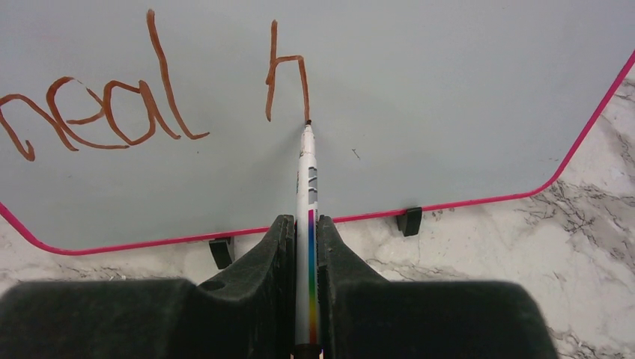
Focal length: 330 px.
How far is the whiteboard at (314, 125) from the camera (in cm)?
21.6
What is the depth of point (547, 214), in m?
0.321
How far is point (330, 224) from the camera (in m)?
0.129
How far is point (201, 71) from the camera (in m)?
0.177
